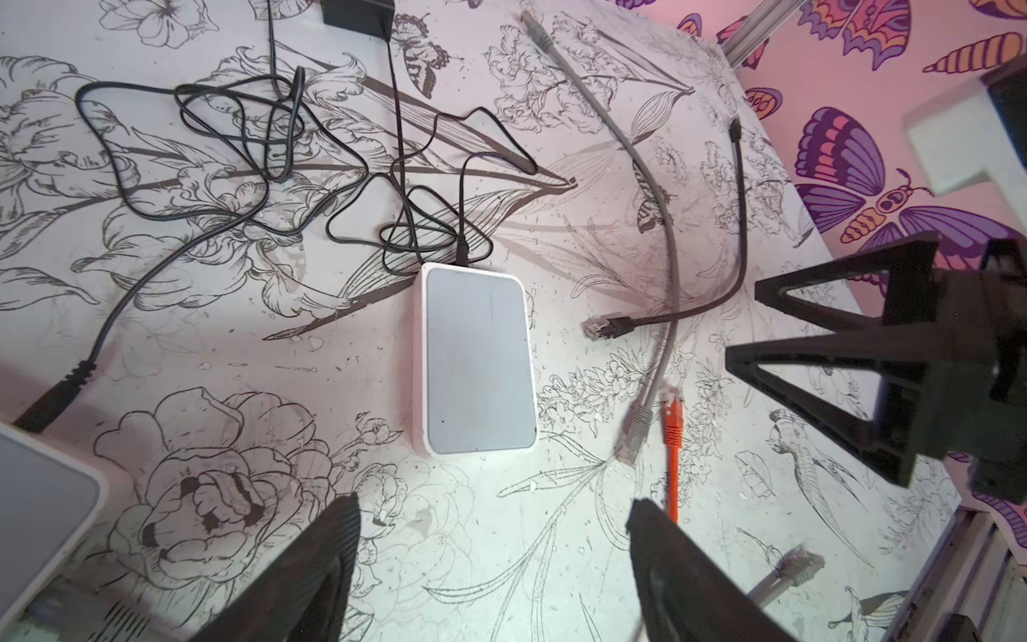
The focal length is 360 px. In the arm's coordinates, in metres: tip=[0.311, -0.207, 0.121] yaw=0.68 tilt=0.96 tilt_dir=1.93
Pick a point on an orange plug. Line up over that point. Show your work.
Orange plug: pixel (672, 406)
Going straight down, the gripper lands at: (399, 507)
Offset right in the picture ≈ 0.201 m
Offset up in the picture ≈ 0.061 m
Picture right, in the arm's axes = (cos(yaw), sin(yaw)) = (cos(0.68), sin(0.68)) = (0.778, 0.629)
Picture up, in the arm's axes = (-sin(yaw), cos(yaw)) = (-0.629, 0.778)
Move = offset right * picture right + offset up * picture up = 0.201 * (0.778, 0.629) + 0.061 * (-0.629, 0.778) = (0.118, 0.174) m
Goal = tip + move = (0.311, -0.207) + (0.118, 0.174) = (0.429, -0.033) m
Distance to move = sqrt(0.118^2 + 0.174^2) = 0.210 m
Lined up before moving (within 0.02 m)? 0.210 >= 0.02, so no
